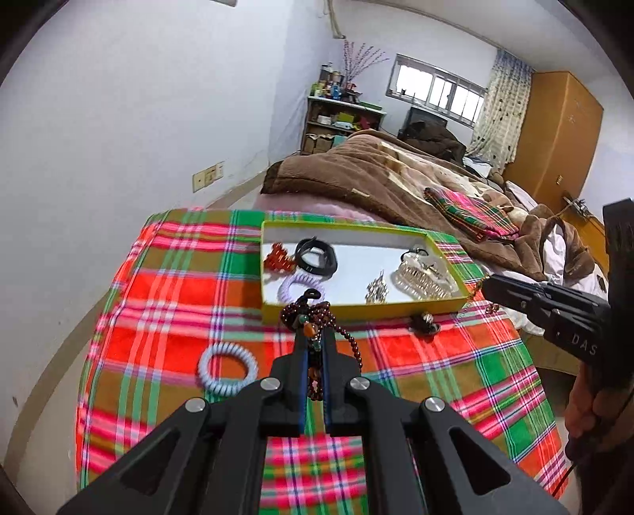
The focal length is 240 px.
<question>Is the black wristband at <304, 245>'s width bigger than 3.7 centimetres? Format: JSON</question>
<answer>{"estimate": true}</answer>
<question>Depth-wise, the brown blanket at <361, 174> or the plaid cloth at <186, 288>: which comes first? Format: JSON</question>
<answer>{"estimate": "plaid cloth"}</answer>
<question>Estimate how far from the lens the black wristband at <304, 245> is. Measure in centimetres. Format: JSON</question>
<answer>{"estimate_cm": 31.9}</answer>
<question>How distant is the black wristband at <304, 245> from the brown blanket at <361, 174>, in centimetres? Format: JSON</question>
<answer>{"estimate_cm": 36.7}</answer>
